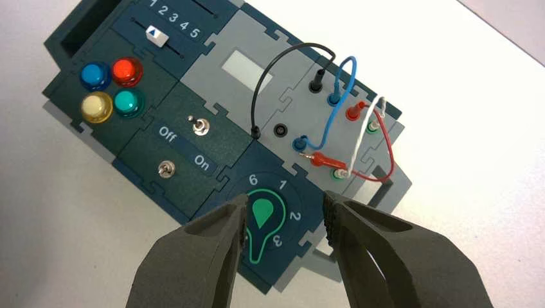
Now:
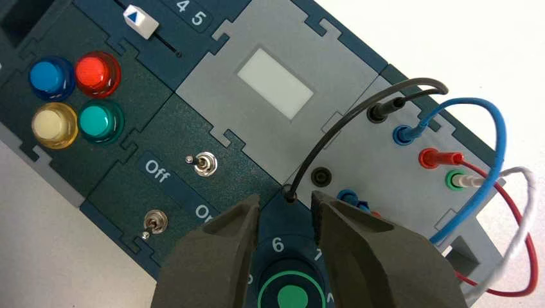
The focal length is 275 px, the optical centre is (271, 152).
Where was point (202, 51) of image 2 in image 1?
[198, 53]
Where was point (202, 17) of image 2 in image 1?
[197, 32]
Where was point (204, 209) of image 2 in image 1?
[200, 158]
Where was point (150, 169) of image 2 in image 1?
[162, 133]
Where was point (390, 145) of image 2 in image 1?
[325, 106]
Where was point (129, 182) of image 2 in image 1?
[147, 143]
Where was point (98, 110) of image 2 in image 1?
[126, 95]
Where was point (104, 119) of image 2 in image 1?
[131, 101]
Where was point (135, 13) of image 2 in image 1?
[153, 30]
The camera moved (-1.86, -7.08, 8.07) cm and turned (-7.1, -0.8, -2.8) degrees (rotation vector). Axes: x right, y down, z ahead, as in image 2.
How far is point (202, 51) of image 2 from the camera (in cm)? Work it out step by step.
In image 1: (198, 53)
Lens distortion: small
Without the rotation = (198, 53) rotated by (7.1, 0.8, 2.8) degrees = (204, 9)
Disparity in y = 9 − 51 = -42 px
Pixels from centre = 9 − 152 = -143 px
Depth = (focal length × move down − pixels from centre × move ahead) / disparity = (275 × (-7.08) − (-143) × 8.07) / (-42) = (-1947 − (-1154.01)) / (-42) = -792.99 / (-42) = 18.9 cm
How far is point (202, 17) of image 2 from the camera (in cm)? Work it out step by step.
In image 1: (197, 32)
Lens distortion: small
Without the rotation = (197, 32) rotated by (7.1, 0.8, 2.8) degrees = (204, -14)
Disparity in y = -14 − 17 = -31 px
Pixels from centre = -14 − 152 = -166 px
Depth = (focal length × move down − pixels from centre × move ahead) / disparity = (275 × (-7.08) − (-166) × 8.07) / (-31) = (-1947 − (-1339.62)) / (-31) = -607.38 / (-31) = 19.6 cm
